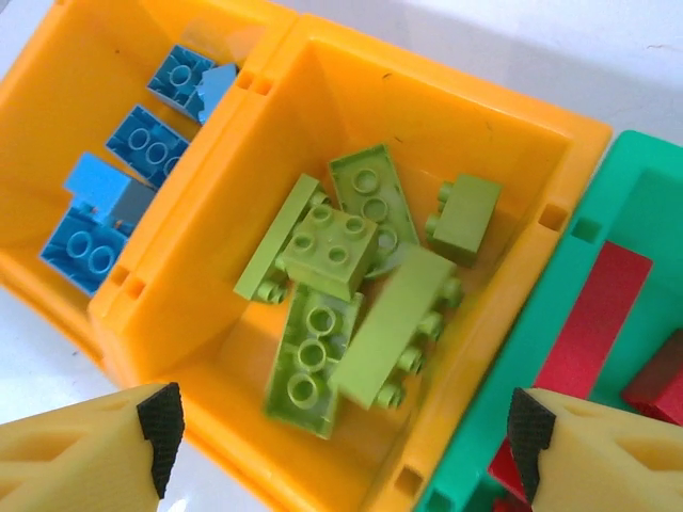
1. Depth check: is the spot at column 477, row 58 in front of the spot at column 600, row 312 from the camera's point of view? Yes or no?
No
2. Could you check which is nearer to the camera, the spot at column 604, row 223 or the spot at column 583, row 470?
The spot at column 583, row 470
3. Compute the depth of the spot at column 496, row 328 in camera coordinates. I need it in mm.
123 millimetres
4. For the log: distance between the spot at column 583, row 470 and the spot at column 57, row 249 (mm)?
225 millimetres
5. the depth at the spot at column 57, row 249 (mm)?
201 millimetres
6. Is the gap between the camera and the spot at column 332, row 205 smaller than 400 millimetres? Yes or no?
Yes
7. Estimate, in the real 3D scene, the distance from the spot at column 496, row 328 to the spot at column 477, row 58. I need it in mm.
168 millimetres
